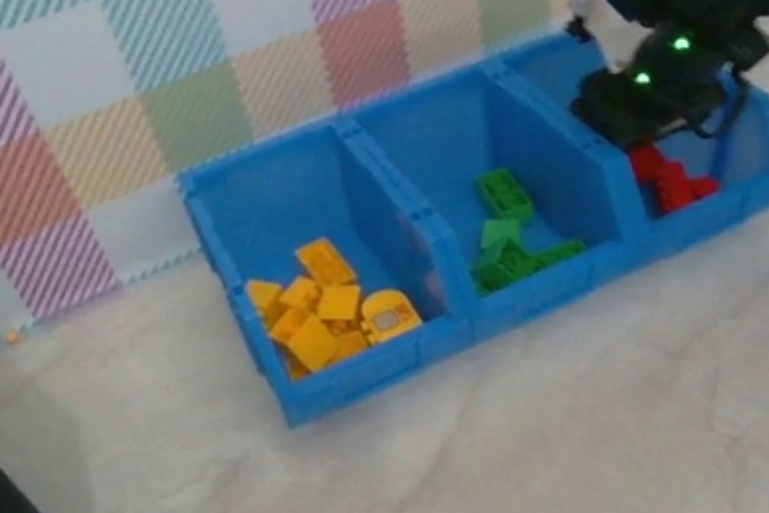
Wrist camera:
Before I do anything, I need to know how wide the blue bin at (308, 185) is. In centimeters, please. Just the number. 16.3
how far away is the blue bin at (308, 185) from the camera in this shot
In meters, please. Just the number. 0.708
